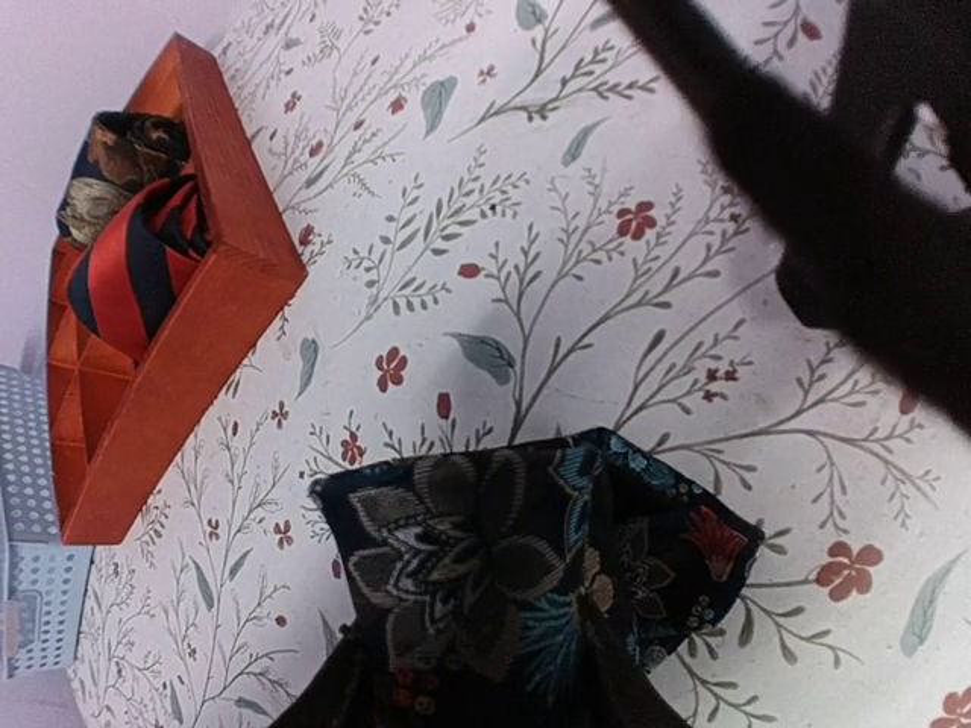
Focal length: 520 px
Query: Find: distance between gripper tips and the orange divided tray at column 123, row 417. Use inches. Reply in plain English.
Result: Distance from the fingertips to the orange divided tray: 9.0 inches.
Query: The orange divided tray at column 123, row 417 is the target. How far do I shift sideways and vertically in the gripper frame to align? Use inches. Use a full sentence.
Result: The gripper should go 7.3 inches left and 1.5 inches down.
